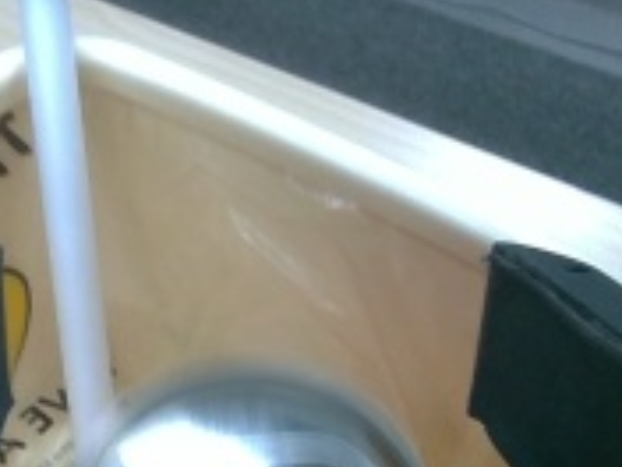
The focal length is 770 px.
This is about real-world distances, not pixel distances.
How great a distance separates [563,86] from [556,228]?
47.17 inches

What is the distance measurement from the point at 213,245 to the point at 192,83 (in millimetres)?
47

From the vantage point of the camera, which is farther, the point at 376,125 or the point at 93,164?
the point at 376,125

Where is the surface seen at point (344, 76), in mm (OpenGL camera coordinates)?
(54, 287, -1435)

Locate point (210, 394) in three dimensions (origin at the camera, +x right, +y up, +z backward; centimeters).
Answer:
(-1.6, -2.5, -12.0)

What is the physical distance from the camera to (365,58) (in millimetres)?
1477

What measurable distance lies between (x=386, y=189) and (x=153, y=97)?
0.06 metres

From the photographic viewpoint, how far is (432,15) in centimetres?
158.7

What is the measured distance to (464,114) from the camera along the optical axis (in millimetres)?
1407

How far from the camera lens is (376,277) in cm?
18.1

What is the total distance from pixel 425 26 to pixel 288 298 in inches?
56.70

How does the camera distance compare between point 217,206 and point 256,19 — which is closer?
point 217,206

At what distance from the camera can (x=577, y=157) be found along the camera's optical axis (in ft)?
4.49

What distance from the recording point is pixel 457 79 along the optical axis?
57.73 inches

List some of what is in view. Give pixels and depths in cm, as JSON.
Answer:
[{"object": "straw", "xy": [65, 221], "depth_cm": 15.8}]

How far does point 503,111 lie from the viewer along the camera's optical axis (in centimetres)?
142.3

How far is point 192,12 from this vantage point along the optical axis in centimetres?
151.1

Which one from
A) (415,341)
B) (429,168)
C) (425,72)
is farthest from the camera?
(425,72)
